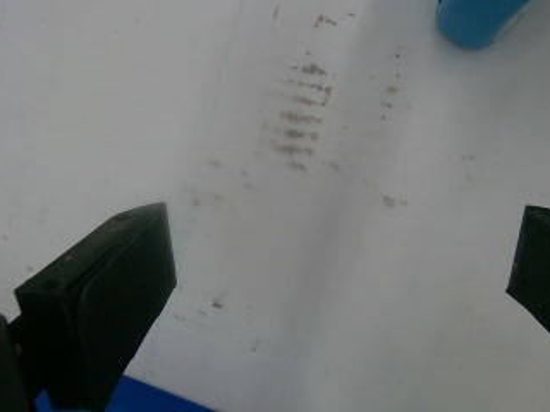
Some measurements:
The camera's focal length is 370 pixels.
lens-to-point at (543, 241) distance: 7.7 cm.
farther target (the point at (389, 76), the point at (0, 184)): The point at (0, 184).
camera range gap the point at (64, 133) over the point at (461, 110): 5.8 cm.
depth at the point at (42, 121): 29.7 cm.
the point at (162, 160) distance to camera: 27.9 cm.
